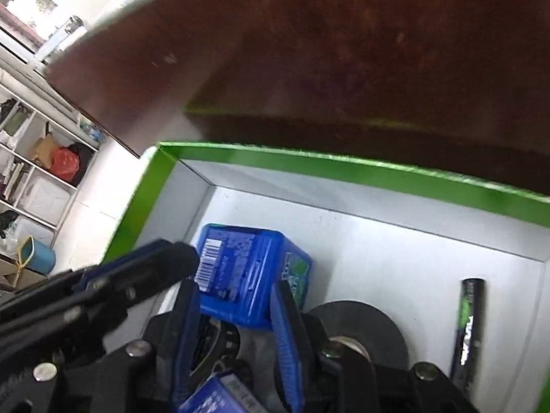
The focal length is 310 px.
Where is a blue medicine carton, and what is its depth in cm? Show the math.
Pixel: (241, 261)
Edge pixels: (244, 325), (258, 228)
Apparent size = sqrt((258 - 244)**2 + (325 - 228)**2) = 98 px
Actual size ~ 5.2 cm
Distance = focal length * actual size / apparent size = 310 * 5.2 / 98 = 16.4 cm
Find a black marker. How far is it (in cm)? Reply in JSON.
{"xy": [471, 307], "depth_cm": 12.3}
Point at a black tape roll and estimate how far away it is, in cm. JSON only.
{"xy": [349, 320], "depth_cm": 15.4}
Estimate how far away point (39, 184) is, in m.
1.856
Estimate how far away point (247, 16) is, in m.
0.102
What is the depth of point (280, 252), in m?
0.164
